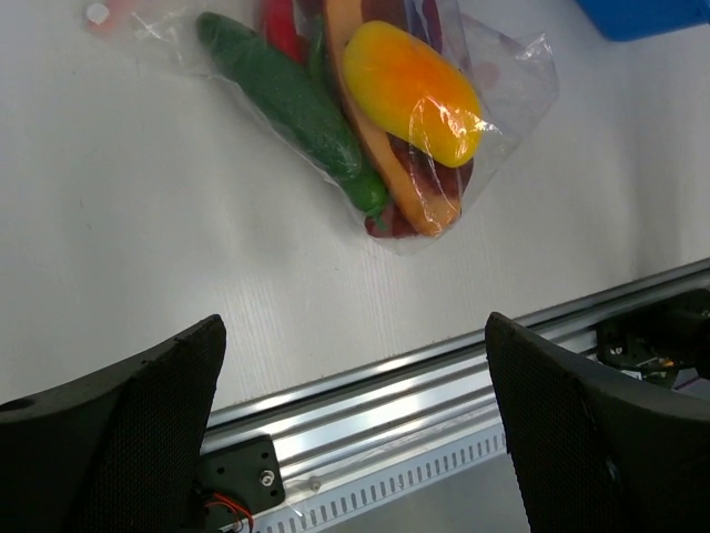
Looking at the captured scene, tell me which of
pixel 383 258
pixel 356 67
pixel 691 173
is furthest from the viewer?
pixel 691 173

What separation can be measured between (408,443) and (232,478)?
18.1cm

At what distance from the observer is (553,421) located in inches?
3.94

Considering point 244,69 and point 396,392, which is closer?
point 244,69

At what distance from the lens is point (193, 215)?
0.36 metres

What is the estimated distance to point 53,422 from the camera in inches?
2.61

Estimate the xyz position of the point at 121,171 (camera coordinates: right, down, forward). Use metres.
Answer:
(-0.189, -0.078, 0.343)

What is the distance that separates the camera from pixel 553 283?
0.51 meters

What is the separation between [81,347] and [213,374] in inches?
10.84

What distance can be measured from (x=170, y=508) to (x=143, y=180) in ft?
0.99

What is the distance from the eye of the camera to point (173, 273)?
36.5cm

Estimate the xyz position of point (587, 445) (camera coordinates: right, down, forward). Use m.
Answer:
(0.045, 0.035, 0.085)

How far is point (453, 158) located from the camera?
0.32 metres

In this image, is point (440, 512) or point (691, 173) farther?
point (691, 173)

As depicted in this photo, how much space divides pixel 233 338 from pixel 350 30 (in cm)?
27.0

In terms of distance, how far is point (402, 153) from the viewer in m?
0.33

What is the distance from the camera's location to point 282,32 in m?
0.34

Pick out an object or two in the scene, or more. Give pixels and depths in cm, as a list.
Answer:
- aluminium rail [377, 383]: 44.1 cm
- green chili pepper [294, 106]: 32.1 cm
